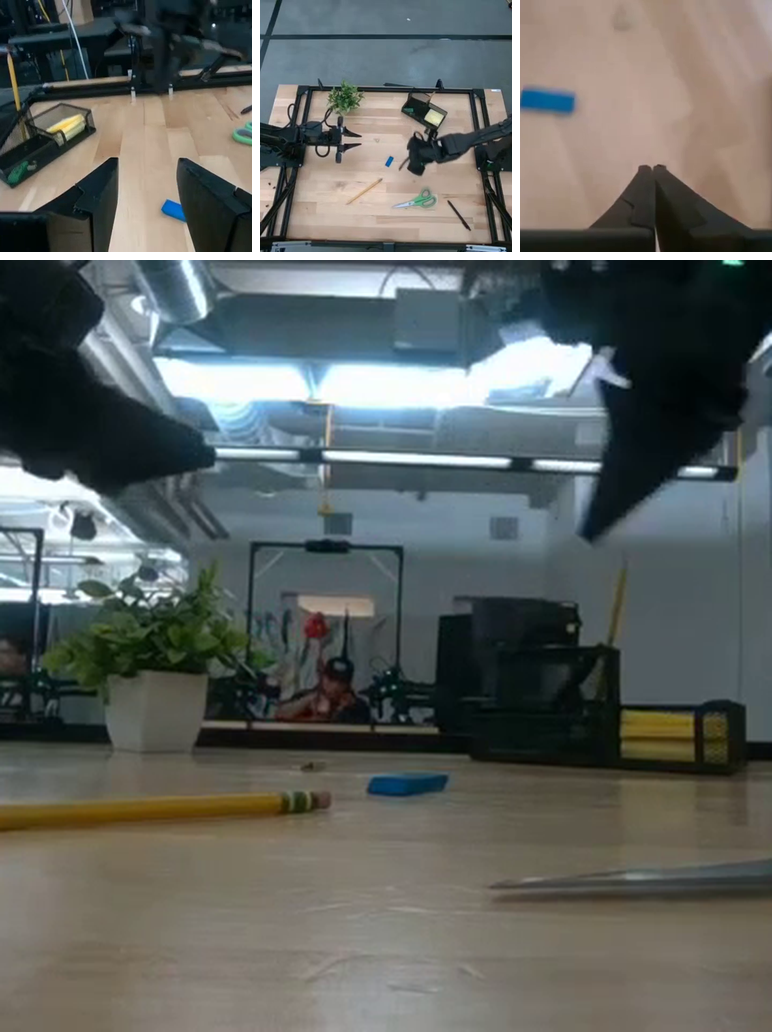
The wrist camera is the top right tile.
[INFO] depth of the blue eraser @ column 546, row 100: 23.3 centimeters
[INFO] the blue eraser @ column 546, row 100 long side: 5.1 centimeters
